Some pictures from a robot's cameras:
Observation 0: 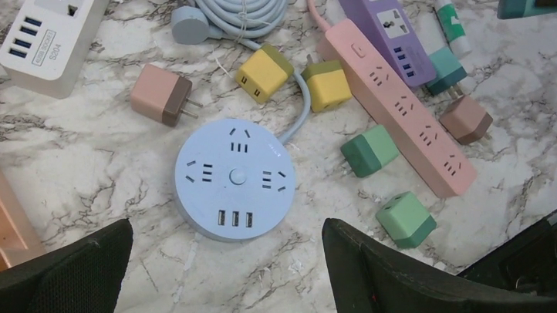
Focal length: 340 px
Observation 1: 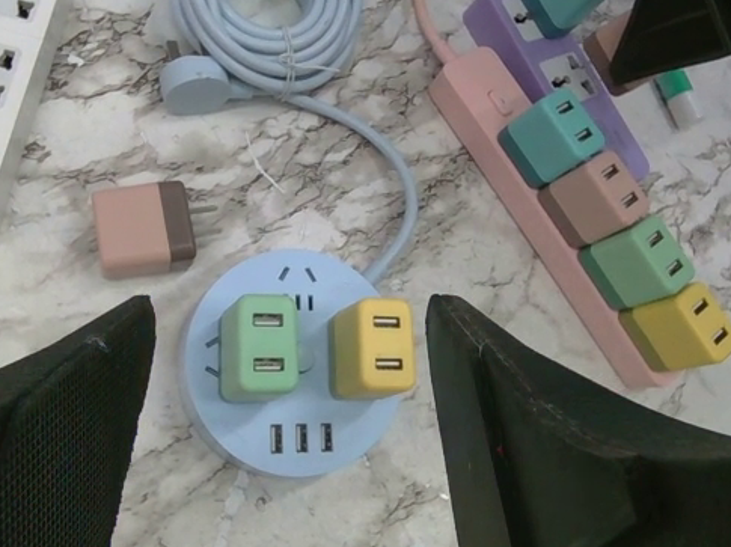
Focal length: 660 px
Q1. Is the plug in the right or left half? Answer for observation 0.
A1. left

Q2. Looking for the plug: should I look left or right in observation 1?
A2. right

